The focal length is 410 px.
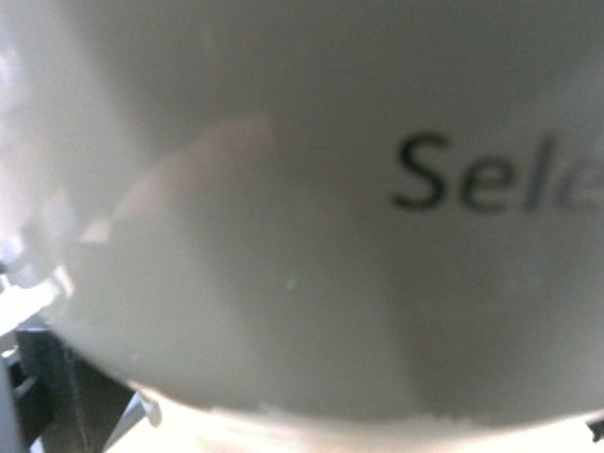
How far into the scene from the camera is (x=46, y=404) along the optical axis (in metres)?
0.077

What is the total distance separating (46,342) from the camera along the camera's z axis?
0.245 ft

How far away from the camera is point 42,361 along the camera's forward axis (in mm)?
76

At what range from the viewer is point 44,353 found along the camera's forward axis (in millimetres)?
75

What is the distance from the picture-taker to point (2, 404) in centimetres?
6.6
